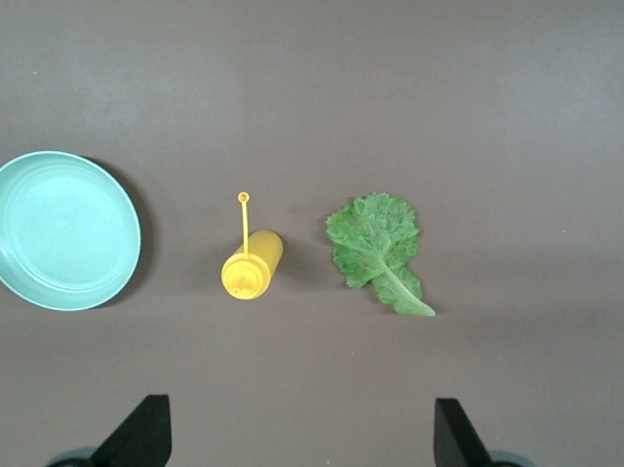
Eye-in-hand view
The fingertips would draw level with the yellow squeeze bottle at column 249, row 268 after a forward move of 263 mm.
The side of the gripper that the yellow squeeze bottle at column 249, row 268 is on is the left.
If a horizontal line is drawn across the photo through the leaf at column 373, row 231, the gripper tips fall below it.
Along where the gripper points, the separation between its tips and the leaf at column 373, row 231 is 395 mm.
